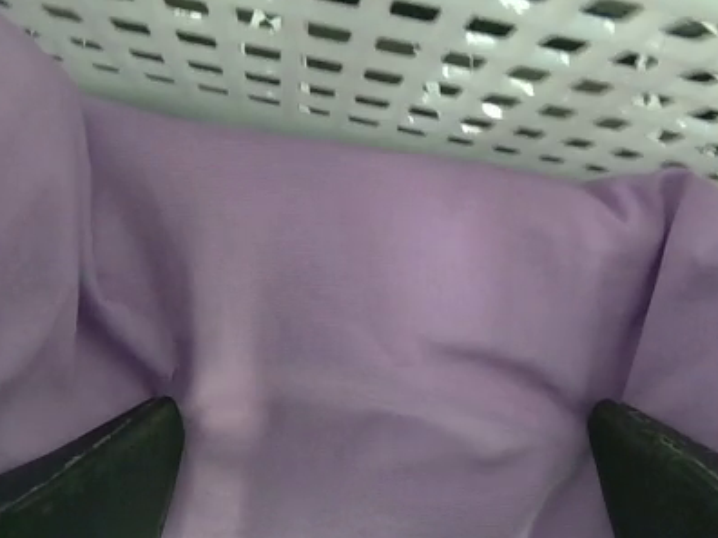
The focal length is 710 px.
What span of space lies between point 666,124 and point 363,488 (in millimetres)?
85

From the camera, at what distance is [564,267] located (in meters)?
0.134

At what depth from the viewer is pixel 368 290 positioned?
133 mm

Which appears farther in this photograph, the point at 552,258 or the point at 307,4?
the point at 552,258

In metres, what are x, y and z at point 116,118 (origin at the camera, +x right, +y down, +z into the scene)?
(-0.043, -0.027, 0.132)

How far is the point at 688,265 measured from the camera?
0.409 feet

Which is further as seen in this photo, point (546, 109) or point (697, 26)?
point (546, 109)

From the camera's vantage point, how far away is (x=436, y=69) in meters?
0.110

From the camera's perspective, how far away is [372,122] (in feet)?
0.446

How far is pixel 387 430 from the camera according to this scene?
0.440 feet

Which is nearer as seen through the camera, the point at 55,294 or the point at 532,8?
the point at 532,8

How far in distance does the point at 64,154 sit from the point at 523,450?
3.87 inches

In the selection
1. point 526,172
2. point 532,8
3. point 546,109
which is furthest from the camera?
point 526,172

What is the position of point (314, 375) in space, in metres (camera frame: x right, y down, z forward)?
(-0.008, 0.020, 0.133)

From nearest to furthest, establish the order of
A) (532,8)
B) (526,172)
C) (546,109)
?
1. (532,8)
2. (546,109)
3. (526,172)

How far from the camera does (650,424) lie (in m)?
0.119

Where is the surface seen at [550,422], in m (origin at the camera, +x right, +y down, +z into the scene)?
(0.038, 0.031, 0.137)

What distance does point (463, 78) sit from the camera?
4.33 inches

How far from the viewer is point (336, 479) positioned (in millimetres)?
135

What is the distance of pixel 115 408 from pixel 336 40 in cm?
7.5

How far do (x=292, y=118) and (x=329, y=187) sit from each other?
0.76 inches

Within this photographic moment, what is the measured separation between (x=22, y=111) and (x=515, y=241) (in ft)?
0.281

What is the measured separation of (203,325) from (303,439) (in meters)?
0.029
